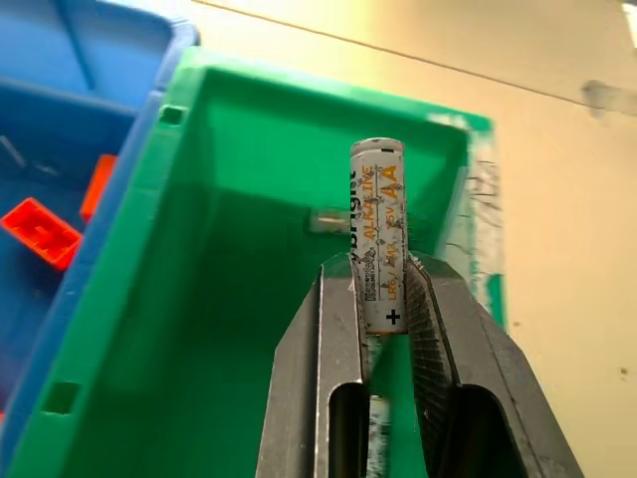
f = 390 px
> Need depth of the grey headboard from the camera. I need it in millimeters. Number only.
not found
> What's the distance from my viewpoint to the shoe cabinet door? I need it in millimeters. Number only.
not in this picture
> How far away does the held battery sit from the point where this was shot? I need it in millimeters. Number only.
93
